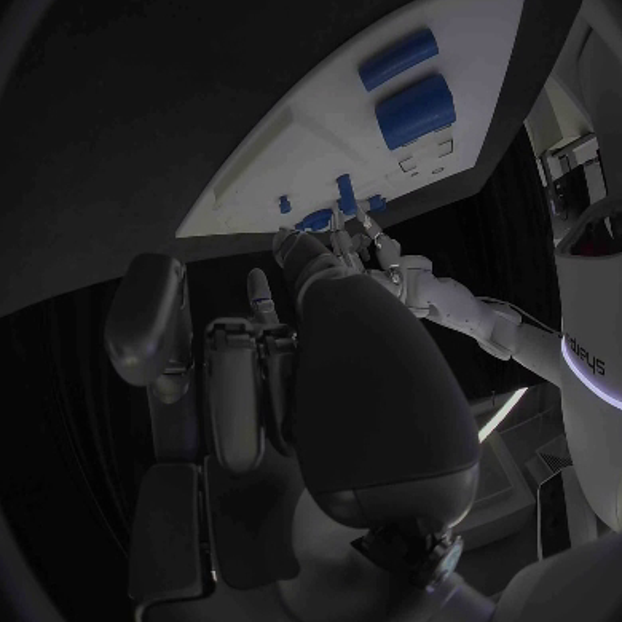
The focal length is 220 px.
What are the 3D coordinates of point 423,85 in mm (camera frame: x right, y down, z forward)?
(85, -136, 113)

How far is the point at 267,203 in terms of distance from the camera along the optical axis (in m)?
0.242

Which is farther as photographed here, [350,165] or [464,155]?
[464,155]

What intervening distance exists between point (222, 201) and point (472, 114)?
0.287 metres

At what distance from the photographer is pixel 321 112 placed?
13.9 centimetres

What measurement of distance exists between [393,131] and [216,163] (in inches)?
6.16

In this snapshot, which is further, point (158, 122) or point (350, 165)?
point (350, 165)

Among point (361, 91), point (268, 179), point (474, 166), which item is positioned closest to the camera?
point (361, 91)

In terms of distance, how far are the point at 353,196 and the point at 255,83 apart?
15.5cm

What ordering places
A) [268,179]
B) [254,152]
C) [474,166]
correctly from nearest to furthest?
[254,152]
[268,179]
[474,166]

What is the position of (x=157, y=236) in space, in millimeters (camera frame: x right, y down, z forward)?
(-215, -81, 248)

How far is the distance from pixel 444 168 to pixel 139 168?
0.420 m

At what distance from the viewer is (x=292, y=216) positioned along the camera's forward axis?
0.361 m

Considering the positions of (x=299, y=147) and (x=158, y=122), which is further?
(x=299, y=147)

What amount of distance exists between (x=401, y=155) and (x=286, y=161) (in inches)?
5.22

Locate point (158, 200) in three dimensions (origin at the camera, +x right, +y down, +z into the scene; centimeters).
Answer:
(-16.0, -9.2, 18.0)

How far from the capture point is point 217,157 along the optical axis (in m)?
0.162

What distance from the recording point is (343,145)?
0.188 metres

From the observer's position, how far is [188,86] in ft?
0.289

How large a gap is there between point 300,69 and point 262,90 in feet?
0.092

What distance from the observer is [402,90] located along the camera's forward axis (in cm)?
12.5

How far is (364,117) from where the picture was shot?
15.5cm

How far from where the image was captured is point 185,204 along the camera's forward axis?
0.697 feet
